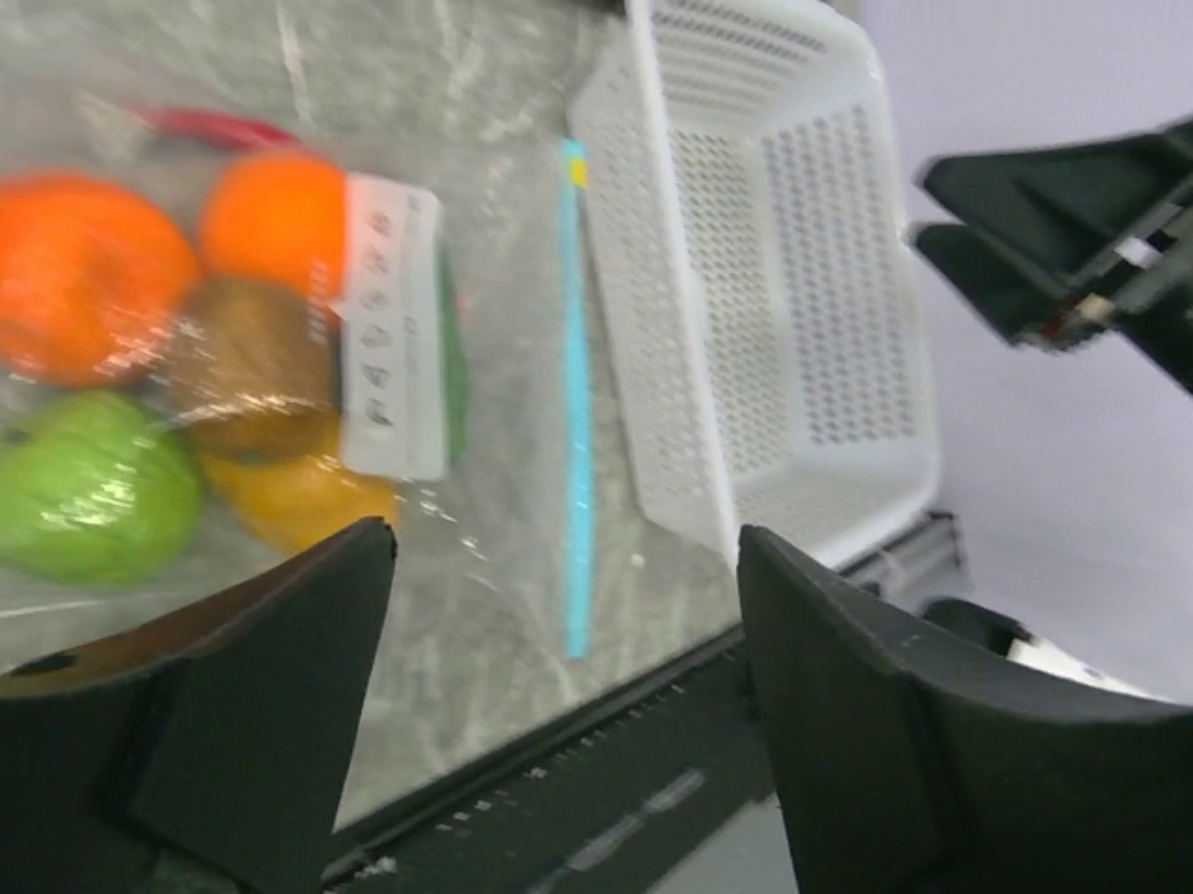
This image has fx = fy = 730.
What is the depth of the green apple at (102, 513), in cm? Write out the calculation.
Actual size ~ 6.8 cm
Edges: (102, 388), (102, 587)
Size in pixels = 587 - 388 = 199 px
Depth = focal length * actual size / size in pixels = 730 * 6.8 / 199 = 24.9 cm
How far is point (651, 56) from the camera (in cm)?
35.9
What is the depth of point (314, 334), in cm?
26.0
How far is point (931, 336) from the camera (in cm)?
78.1
